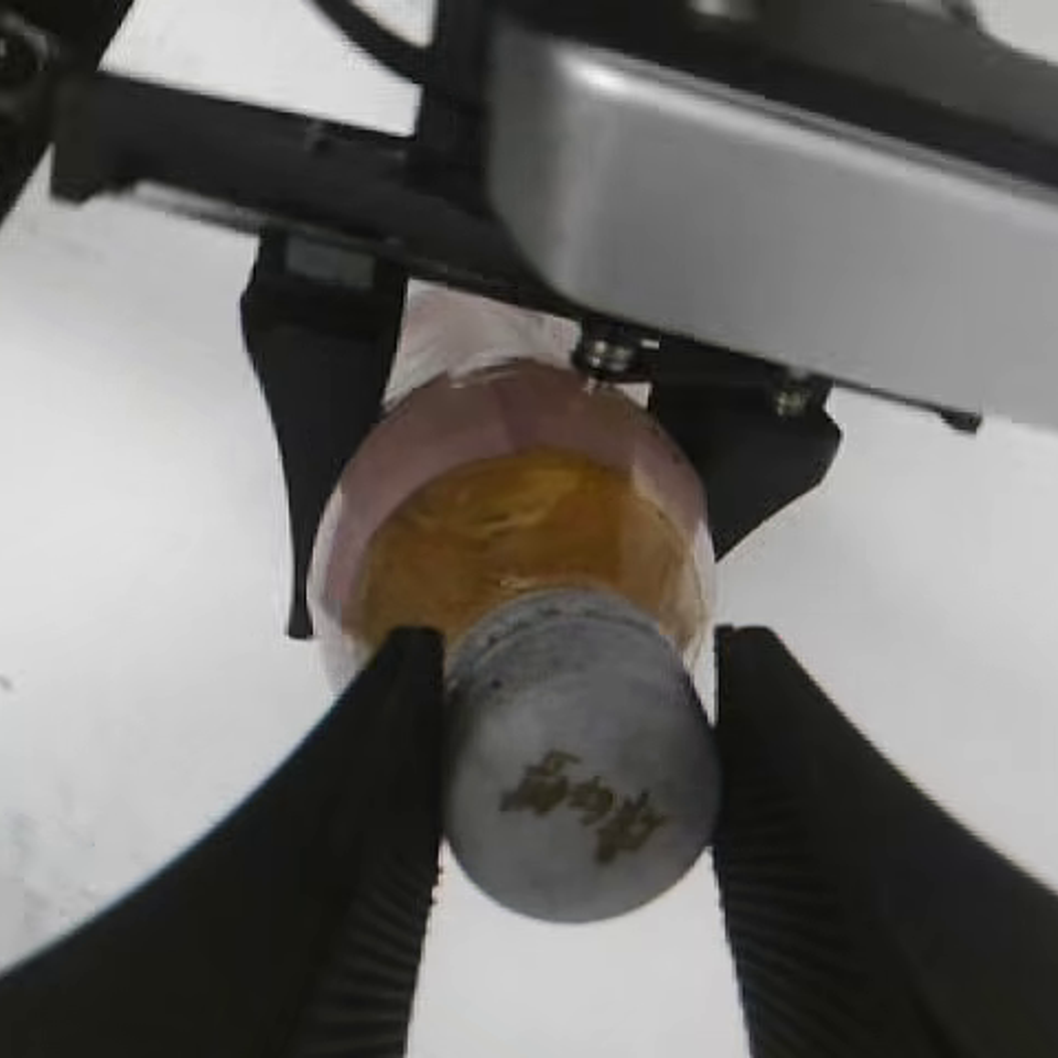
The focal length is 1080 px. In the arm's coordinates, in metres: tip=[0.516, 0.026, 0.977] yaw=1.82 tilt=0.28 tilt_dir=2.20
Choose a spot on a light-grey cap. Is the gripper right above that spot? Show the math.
Light-grey cap: at (578, 783)
Going straight down, the gripper lands at: (583, 714)
Gap right in the image ≈ -0.005 m
Gap up in the image ≈ 0.001 m
Image right, in the arm's axes = (cos(yaw), sin(yaw)) = (cos(1.82), sin(1.82)) = (-0.247, 0.969)
Image up, in the arm's axes = (-sin(yaw), cos(yaw)) = (-0.969, -0.247)
Move = gap right × image right + gap up × image up = -0.005 × (-0.247, 0.969) + 0.001 × (-0.969, -0.247) = (0.000, -0.005) m
Target = tip + move = (0.516, 0.026) + (0.000, -0.005) = (0.516, 0.021) m
Length of the move = √(0.000² + (-0.005)²) = 0.005 m
Lined up (within 0.02 m)? 0.005 < 0.02, so yes
